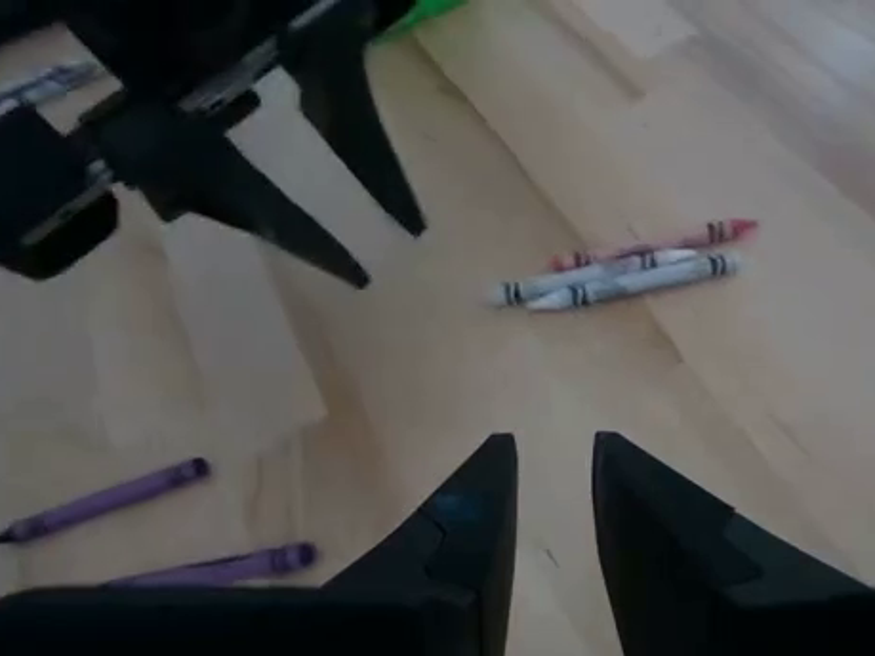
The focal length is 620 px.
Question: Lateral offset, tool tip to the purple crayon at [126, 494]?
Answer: 167 mm left, approximately.

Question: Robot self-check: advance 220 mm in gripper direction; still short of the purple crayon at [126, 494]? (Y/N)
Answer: N

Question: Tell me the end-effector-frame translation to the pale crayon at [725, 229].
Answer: 91 mm right, 7 mm up and 183 mm forward, relative to the hand.

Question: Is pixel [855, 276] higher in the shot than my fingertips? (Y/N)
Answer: Y.

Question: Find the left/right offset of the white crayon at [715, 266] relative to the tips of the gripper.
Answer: Close to 83 mm right.

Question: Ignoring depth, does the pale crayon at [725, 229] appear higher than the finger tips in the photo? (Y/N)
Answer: Y.

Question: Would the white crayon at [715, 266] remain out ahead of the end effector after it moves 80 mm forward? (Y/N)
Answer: Y

